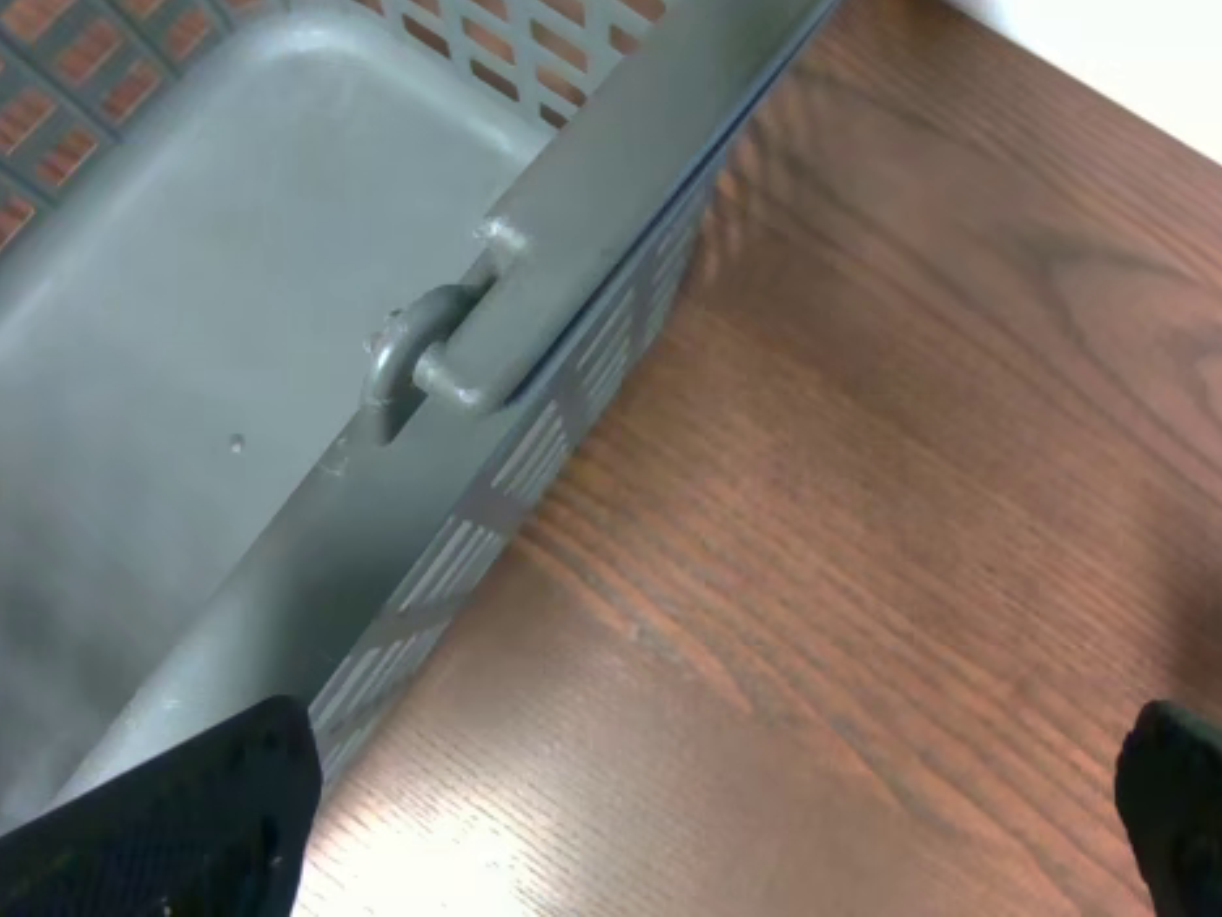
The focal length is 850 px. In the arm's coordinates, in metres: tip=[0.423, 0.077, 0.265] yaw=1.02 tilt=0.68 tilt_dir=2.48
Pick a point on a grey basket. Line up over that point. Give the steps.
Grey basket: at (272, 291)
Going straight down, the gripper lands at: (653, 669)
Offset right in the image ≈ -0.174 m
Offset up in the image ≈ 0.162 m
Image right, in the arm's axes = (cos(yaw), sin(yaw)) = (cos(1.02), sin(1.02)) = (0.523, 0.852)
Image up, in the arm's axes = (-sin(yaw), cos(yaw)) = (-0.852, 0.523)
Move = offset right * image right + offset up * image up = -0.174 * (0.523, 0.852) + 0.162 * (-0.852, 0.523) = (-0.229, -0.064) m
Goal = tip + move = (0.423, 0.077) + (-0.229, -0.064) = (0.194, 0.013) m
Length of the move = sqrt((-0.229)^2 + (-0.064)^2) = 0.238 m
Lined up already (within 0.02 m)? 0.238 >= 0.02, so no
